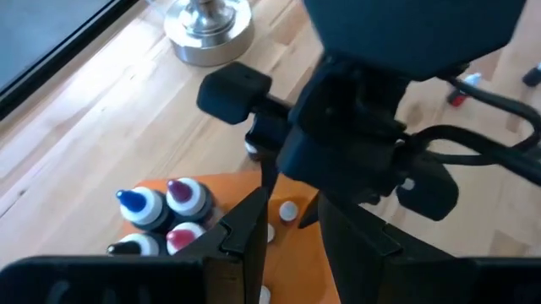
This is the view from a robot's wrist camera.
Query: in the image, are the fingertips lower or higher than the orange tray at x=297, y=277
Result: higher
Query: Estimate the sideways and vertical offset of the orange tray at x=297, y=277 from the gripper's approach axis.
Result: right by 0.015 metres; down by 0.156 metres
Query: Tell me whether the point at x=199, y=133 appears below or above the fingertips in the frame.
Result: above
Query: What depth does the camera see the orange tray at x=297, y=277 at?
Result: 0.276 metres
